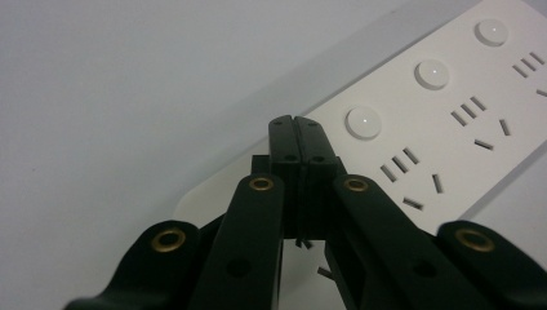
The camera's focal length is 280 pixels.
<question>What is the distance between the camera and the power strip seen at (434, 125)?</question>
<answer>About 11.8 cm.</answer>
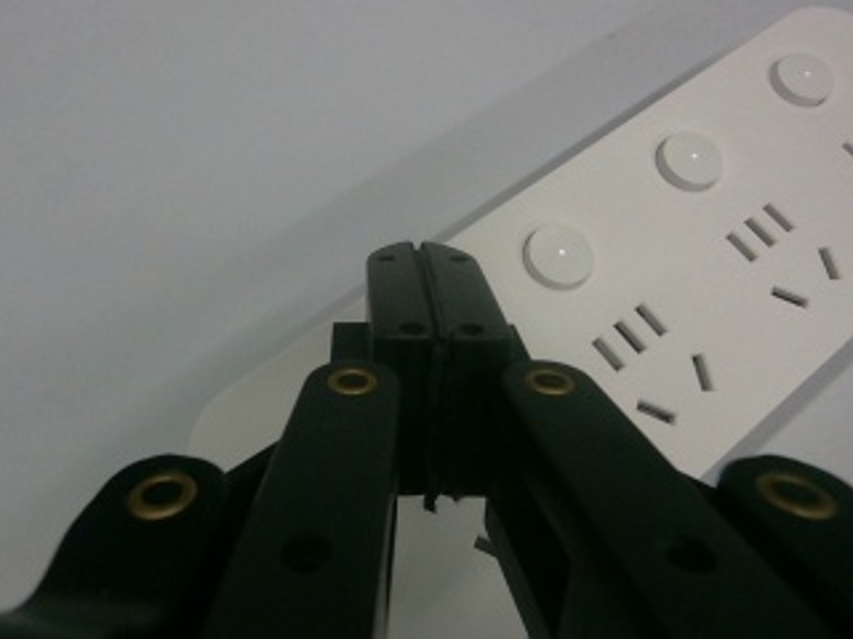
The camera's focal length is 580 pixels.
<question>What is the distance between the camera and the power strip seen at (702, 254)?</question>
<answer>About 12.6 cm.</answer>
